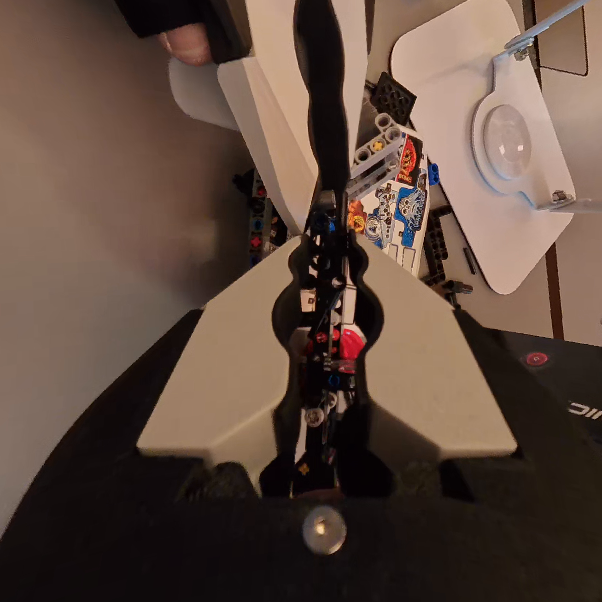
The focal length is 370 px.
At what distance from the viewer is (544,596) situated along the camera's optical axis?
45 millimetres

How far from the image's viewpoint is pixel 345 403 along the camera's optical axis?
140 millimetres

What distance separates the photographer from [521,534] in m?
0.050

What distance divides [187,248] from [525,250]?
0.292 metres

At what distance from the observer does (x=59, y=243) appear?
0.569 feet

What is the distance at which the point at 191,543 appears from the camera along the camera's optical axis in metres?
0.052

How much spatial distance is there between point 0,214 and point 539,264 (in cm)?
39.6

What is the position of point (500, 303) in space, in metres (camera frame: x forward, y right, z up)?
(0.315, 0.178, 0.000)

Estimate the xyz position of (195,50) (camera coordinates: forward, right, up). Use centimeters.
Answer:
(11.3, -3.3, 7.9)

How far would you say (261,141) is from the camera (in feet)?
0.388

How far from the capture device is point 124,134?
0.180 metres

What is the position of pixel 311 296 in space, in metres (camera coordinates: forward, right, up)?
(0.159, 0.005, 0.003)

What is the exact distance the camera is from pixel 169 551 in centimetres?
5.1

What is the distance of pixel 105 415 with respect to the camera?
0.239 ft
